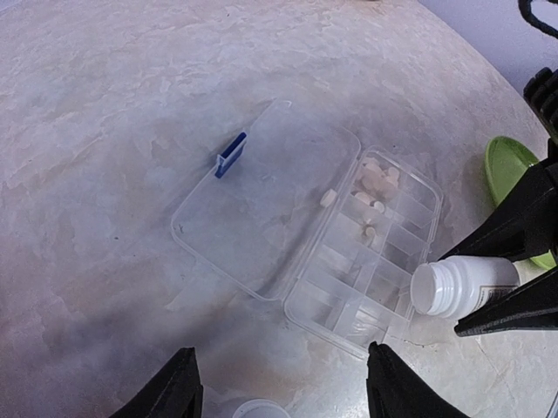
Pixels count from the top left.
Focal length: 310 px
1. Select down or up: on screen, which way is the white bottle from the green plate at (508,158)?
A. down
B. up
A. down
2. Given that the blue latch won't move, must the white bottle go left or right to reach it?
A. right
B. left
B. left
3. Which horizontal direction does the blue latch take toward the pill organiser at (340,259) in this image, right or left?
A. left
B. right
B. right
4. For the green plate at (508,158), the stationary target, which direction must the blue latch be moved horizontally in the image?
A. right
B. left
A. right
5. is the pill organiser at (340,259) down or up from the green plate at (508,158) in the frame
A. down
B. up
A. down
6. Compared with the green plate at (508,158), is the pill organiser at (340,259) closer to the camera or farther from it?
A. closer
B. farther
A. closer
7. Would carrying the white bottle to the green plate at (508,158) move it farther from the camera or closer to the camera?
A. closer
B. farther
B. farther
